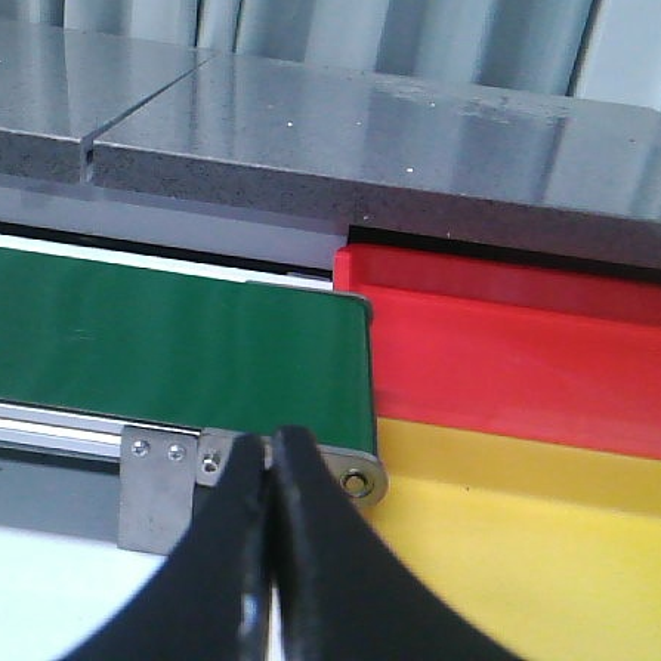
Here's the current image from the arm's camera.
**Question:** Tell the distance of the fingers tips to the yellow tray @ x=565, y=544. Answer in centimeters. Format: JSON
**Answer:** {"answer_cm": 30.6}

